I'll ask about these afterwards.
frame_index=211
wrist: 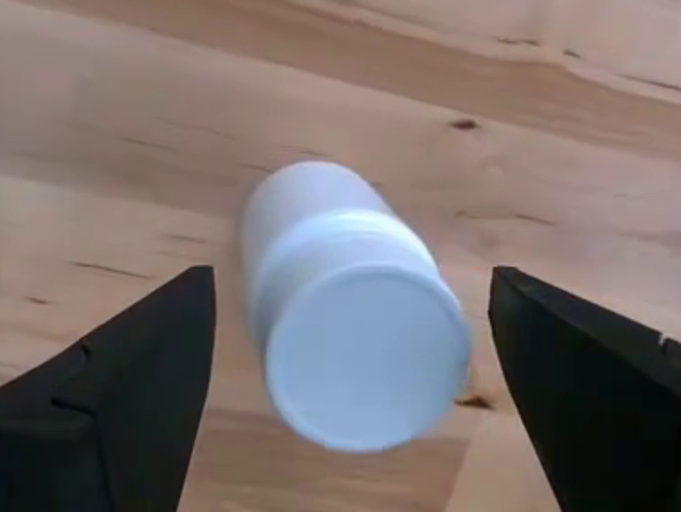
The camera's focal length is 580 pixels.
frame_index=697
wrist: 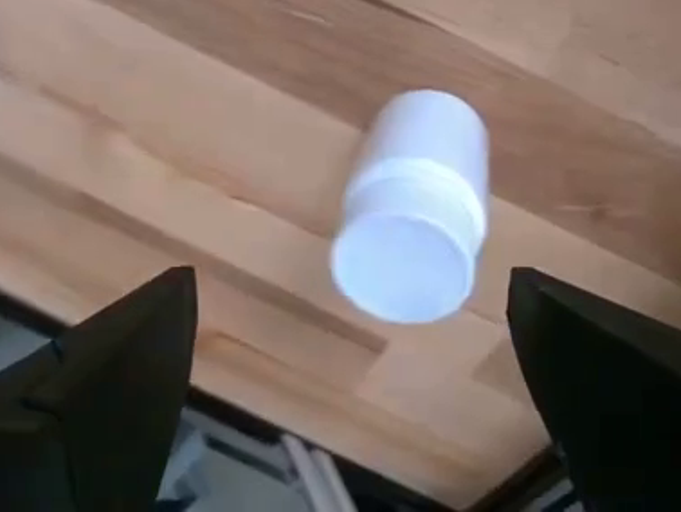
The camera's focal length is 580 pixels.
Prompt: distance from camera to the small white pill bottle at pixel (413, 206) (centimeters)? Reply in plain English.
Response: As far as I can tell, the small white pill bottle at pixel (413, 206) is 13.7 cm from the camera.

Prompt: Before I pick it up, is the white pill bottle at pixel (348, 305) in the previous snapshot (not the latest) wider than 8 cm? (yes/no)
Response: No

